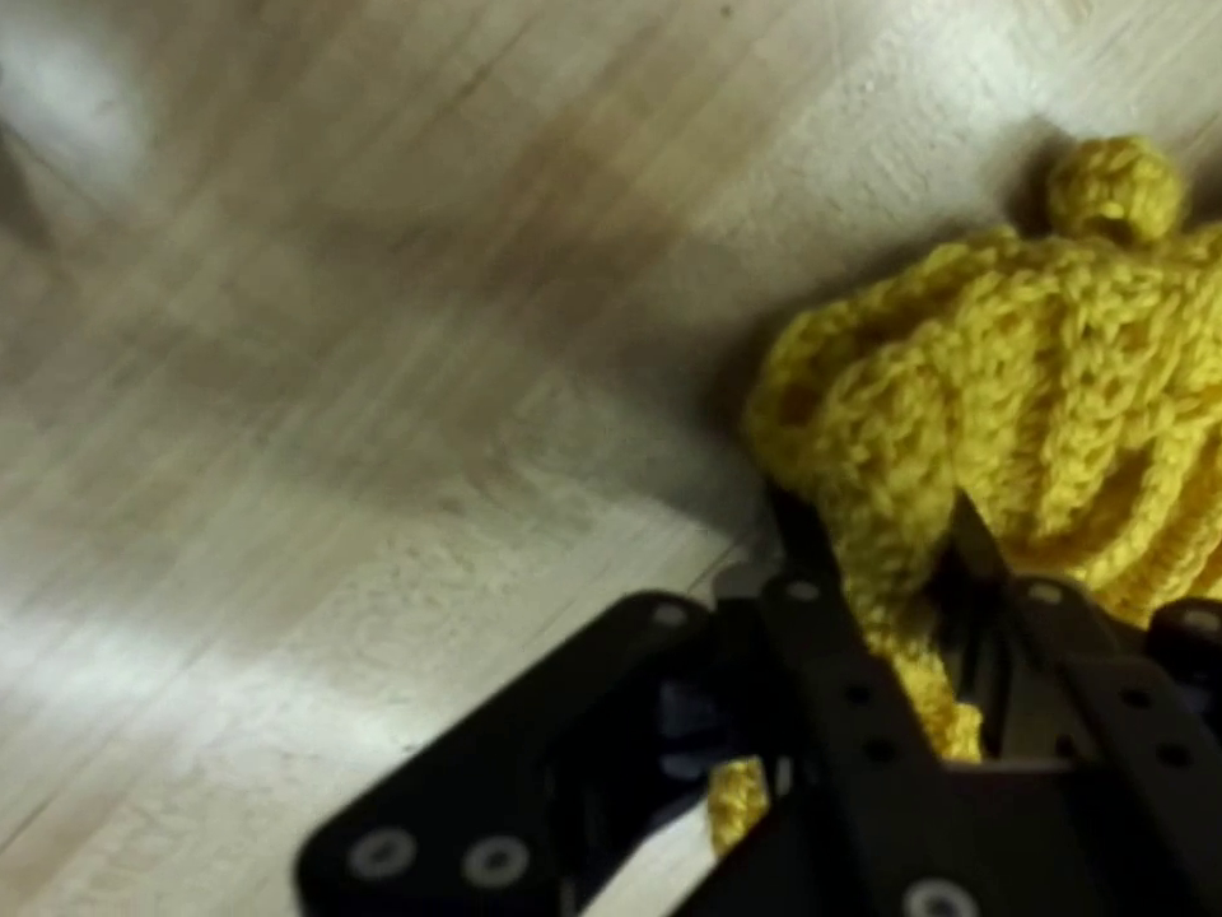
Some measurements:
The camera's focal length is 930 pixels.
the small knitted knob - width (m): 0.017
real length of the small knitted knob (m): 0.024
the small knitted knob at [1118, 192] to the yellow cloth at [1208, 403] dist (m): 0.046
